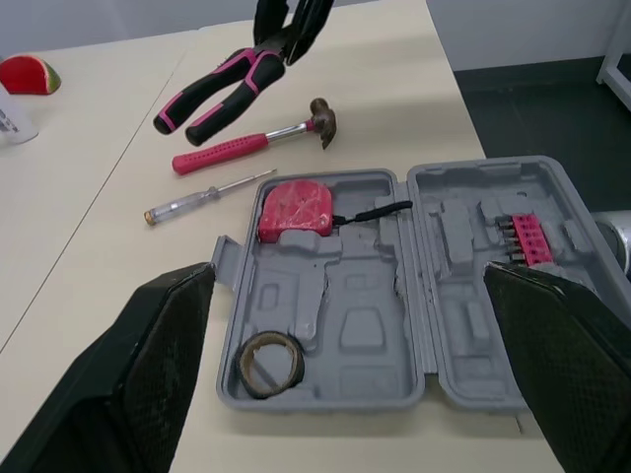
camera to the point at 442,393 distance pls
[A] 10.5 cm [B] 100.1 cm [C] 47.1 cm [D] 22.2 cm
D
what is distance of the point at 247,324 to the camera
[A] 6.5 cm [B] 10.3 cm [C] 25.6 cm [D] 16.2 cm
C
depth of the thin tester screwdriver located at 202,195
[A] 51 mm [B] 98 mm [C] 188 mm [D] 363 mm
D
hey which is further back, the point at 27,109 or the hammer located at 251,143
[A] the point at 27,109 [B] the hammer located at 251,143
A
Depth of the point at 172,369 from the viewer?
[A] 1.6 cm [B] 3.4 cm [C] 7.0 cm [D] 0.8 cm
C
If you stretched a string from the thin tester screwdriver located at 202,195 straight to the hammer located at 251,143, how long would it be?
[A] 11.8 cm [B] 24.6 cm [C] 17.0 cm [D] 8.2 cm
D
